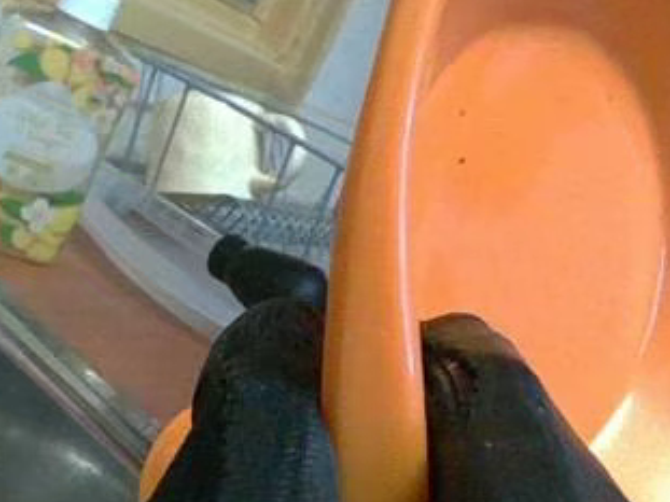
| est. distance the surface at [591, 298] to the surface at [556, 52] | 4.8 centimetres. |
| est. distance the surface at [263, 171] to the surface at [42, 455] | 30.4 centimetres. |
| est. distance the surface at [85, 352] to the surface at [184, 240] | 14.8 centimetres. |
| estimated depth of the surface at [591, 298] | 16.0 centimetres. |
